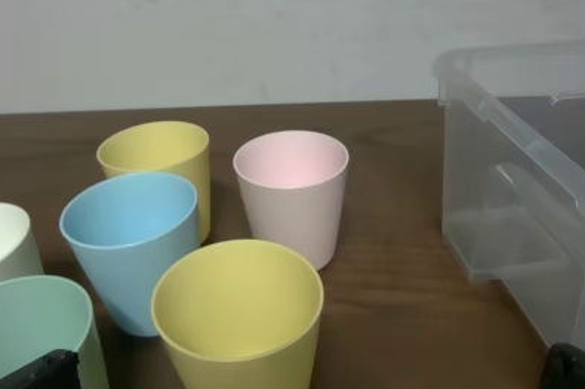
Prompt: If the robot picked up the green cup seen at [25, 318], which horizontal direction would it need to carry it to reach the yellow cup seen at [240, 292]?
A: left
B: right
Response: B

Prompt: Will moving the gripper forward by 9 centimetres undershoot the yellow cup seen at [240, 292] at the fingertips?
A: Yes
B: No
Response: A

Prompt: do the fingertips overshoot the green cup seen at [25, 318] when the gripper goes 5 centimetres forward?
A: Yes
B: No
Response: B

